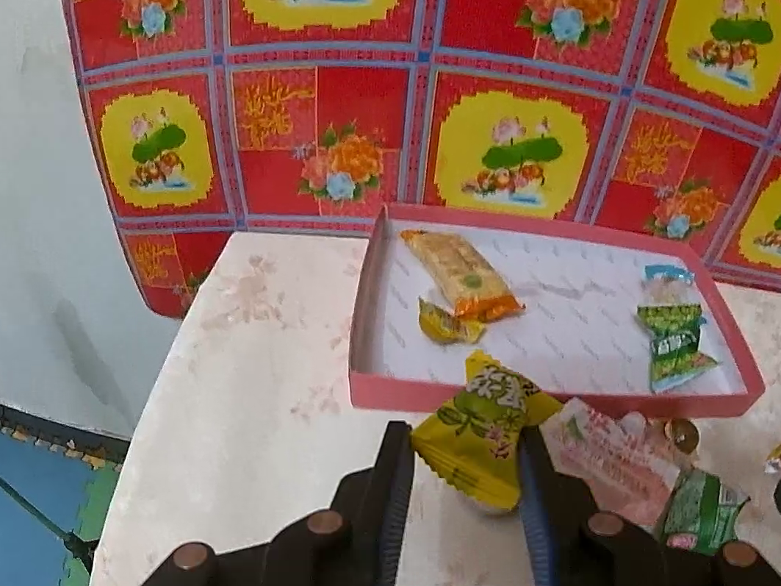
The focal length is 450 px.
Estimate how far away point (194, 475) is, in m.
0.201
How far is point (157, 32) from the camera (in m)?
0.222
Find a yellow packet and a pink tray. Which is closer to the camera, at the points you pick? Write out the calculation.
Yellow packet: pixel (467, 441), depth ≈ 11.1 cm
Pink tray: pixel (577, 341), depth ≈ 31.4 cm
Depths: 11.1 < 31.4
Closer: yellow packet
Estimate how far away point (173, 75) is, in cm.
25.0
